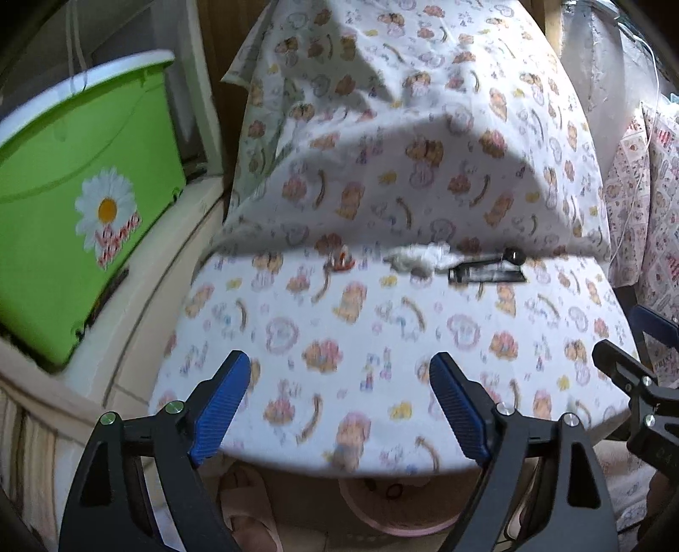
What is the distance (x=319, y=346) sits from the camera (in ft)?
0.73

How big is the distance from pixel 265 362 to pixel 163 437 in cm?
16.3

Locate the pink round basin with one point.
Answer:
(394, 510)

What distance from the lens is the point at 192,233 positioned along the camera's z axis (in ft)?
1.25

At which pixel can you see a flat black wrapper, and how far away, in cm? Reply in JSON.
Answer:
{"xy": [487, 274], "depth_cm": 26.0}

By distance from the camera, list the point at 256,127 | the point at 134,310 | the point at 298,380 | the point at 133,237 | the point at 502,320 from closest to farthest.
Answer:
the point at 298,380 < the point at 502,320 < the point at 134,310 < the point at 133,237 < the point at 256,127

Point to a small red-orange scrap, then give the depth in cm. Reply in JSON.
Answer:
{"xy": [341, 261], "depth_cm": 27.8}

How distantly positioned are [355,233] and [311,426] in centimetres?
20.5

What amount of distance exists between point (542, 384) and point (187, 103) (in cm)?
67.0

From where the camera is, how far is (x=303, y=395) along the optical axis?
19.3 centimetres

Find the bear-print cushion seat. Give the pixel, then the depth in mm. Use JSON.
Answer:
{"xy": [382, 339], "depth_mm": 222}

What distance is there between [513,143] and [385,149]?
0.14 metres

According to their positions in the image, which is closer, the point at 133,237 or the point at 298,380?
the point at 298,380

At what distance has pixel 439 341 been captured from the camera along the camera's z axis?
0.22 meters

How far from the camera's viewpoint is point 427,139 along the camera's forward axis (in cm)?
20.5

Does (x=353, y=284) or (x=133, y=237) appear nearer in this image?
(x=353, y=284)

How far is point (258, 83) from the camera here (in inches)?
11.81

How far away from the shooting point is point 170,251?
0.32m

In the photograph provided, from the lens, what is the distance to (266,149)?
0.36 metres

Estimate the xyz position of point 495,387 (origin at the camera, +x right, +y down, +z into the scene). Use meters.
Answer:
(0.134, 0.088, 0.180)

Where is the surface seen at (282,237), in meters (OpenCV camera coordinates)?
(-0.064, -0.054, 0.296)
